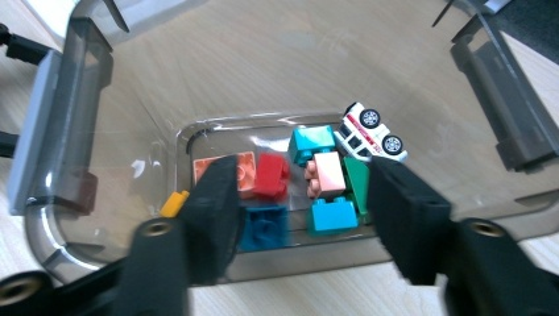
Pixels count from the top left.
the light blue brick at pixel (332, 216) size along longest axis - 3 cm
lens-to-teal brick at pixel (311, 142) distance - 23 cm
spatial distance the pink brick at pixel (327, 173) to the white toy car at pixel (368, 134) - 5 cm
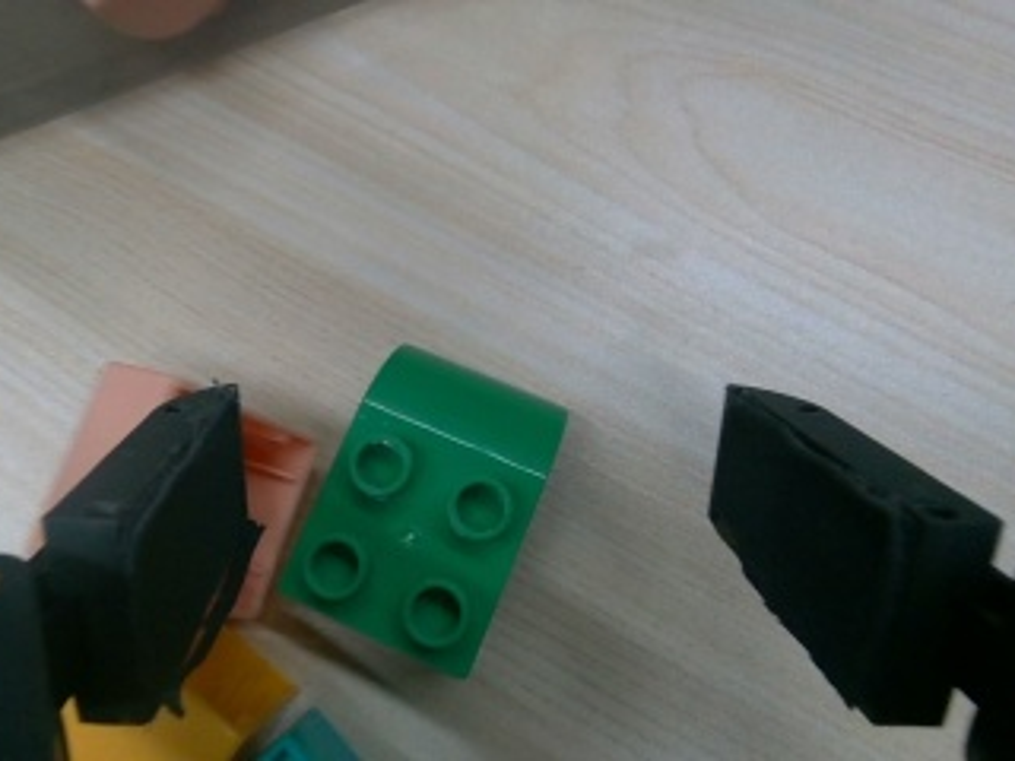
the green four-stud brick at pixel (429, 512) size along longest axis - 4 cm
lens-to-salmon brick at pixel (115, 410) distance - 10 cm
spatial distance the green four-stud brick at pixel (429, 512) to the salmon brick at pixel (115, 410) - 5 cm
